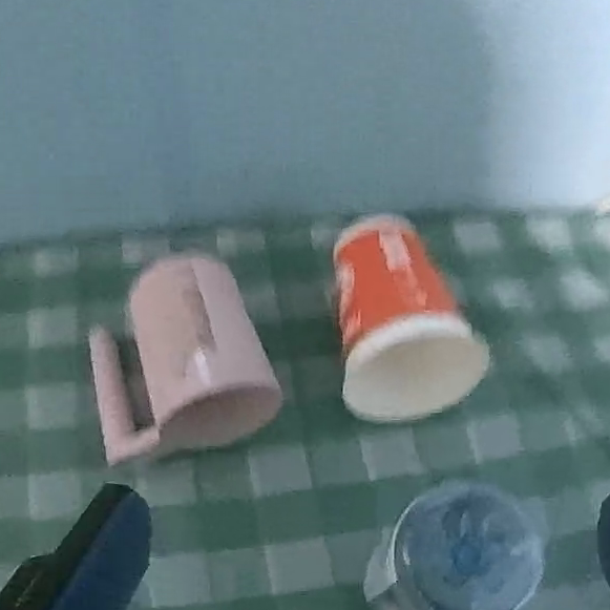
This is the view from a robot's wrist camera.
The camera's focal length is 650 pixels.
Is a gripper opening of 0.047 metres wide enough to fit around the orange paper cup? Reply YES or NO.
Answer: NO
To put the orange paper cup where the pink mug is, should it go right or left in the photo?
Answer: left
